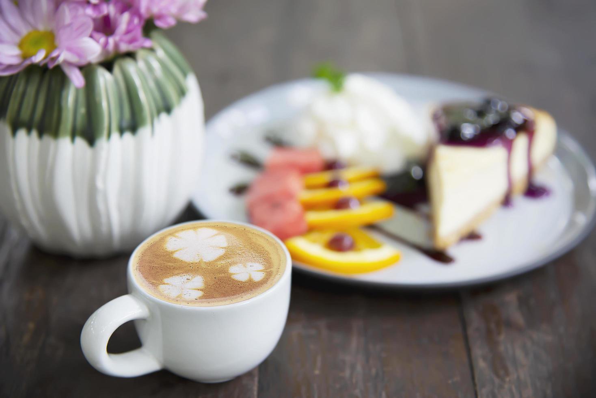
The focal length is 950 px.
Can you tell how far the watermelon slice @ column 295, row 159 is from the camera (inches)? Tell me briefly.
Answer: 26.6 in, roughly.
Which of these is closer to the viewer: the orange slice @ column 342, row 260 or the coffee? Answer in a sentence.
Answer: The coffee is nearer the lens.
Work out whether the cheesecake slice @ column 483, row 163 or the white coffee cup is the more distant one. Answer in a sentence.
Answer: It would be the cheesecake slice.
